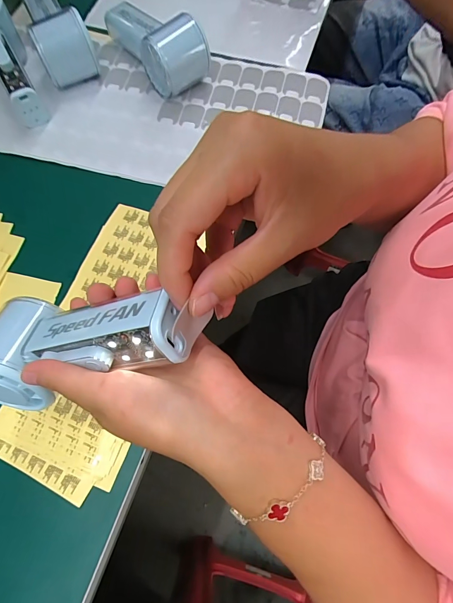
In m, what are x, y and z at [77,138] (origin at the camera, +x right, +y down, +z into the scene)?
(-0.171, -0.182, 0.395)

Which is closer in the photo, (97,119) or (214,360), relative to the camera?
(214,360)

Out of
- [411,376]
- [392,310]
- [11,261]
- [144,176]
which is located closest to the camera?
[411,376]

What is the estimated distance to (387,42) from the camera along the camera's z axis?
0.746 metres

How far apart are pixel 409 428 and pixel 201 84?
42.6 cm

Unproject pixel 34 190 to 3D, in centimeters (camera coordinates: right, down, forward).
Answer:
(-21.0, -11.8, 36.7)

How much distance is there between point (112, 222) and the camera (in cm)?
34.5

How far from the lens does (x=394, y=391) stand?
0.630 ft

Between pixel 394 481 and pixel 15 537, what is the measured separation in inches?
11.18

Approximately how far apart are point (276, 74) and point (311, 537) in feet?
1.562

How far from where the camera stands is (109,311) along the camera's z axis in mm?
176

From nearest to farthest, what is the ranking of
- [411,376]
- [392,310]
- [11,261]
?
[411,376] < [392,310] < [11,261]

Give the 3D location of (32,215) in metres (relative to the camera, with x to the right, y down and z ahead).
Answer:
(-0.208, -0.089, 0.357)

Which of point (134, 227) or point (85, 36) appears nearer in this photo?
point (134, 227)

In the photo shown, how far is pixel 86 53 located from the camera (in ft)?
1.328

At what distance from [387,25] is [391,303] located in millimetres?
781

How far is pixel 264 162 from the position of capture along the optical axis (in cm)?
13.4

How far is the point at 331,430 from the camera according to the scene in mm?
331

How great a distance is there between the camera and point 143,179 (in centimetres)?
37.3

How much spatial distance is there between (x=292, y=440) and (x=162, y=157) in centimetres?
33.6

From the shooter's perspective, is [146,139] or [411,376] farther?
[146,139]

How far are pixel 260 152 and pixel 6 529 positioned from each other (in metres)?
0.323

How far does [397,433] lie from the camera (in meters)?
0.179
